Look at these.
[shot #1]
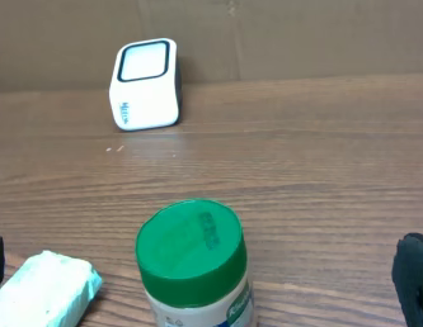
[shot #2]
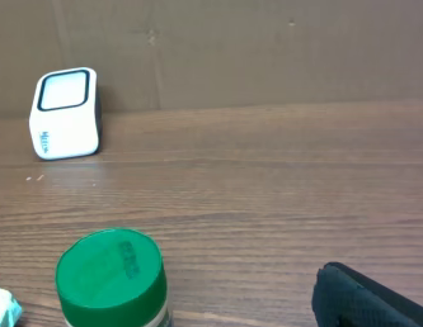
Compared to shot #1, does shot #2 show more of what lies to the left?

no

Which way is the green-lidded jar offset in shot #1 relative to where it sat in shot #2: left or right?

right

